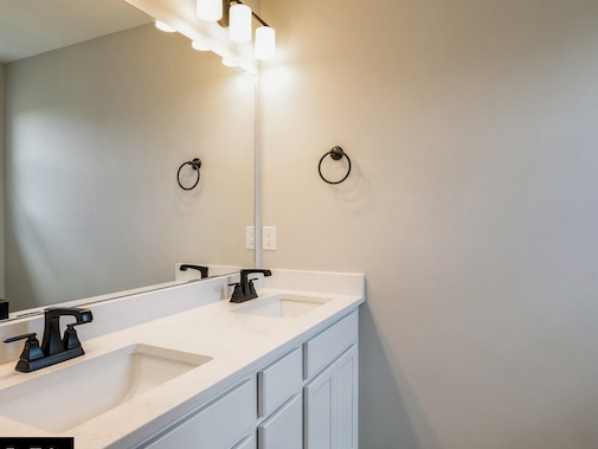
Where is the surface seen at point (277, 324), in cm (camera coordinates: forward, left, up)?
(141, 8, -36)

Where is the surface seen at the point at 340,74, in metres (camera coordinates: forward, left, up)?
(1.96, -0.20, 0.75)

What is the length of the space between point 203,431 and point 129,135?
107 centimetres

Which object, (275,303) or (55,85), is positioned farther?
(275,303)

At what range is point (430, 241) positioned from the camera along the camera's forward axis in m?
1.80

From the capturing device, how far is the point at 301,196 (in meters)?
2.05

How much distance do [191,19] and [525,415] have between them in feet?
7.18

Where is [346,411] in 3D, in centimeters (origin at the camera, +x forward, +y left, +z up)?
(176, -21, -83)

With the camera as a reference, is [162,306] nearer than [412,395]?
Yes

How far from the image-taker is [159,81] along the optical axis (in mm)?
1593

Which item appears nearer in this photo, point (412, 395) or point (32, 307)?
point (32, 307)

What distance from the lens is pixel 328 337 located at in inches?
61.4

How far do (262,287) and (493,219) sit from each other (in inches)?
45.4

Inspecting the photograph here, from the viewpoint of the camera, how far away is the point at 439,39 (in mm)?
1772

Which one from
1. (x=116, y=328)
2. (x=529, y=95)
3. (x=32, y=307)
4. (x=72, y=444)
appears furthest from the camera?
(x=529, y=95)

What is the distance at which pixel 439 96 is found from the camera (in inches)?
69.9

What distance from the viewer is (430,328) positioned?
1.81 meters

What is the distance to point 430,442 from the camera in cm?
181

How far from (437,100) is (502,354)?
1.14m

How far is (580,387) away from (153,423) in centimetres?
164

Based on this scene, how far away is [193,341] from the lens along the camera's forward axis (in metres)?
1.21

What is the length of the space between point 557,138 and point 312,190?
1.07 metres

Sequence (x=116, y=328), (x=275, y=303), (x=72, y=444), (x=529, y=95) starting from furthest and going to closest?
(x=275, y=303) → (x=529, y=95) → (x=116, y=328) → (x=72, y=444)
